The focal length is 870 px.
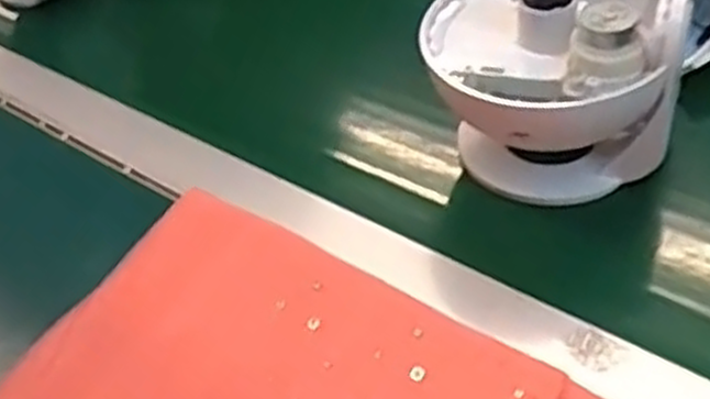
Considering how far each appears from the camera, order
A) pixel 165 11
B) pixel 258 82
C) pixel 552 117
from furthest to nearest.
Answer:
pixel 258 82
pixel 165 11
pixel 552 117

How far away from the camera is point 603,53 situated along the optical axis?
1.295ft

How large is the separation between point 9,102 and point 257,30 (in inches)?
11.13

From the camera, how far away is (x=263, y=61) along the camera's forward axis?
833 mm

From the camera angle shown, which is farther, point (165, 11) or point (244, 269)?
point (165, 11)

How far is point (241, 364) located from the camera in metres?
0.392

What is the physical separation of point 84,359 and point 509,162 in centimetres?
24.0

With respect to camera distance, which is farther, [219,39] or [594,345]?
[219,39]

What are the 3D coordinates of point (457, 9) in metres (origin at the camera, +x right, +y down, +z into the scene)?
(0.053, -0.100, 0.462)

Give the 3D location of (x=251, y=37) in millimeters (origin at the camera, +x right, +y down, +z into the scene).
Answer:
(-97, -151, 803)

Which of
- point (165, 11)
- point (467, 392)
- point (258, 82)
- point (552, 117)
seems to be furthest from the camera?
point (258, 82)

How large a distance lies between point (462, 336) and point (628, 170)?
0.423 feet

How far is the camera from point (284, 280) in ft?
1.376

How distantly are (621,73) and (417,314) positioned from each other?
139mm

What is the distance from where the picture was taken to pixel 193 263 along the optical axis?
43.3cm

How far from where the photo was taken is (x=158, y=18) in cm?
75.7

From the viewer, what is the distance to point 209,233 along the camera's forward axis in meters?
0.443

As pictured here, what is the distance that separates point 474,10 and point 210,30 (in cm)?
37.5

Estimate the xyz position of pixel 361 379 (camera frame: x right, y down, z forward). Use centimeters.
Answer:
(0.2, 7.7, 38.2)

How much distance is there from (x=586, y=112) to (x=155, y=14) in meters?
0.460

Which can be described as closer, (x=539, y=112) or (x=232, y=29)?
(x=539, y=112)

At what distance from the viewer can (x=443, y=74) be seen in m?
0.425

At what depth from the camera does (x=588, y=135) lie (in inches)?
16.92
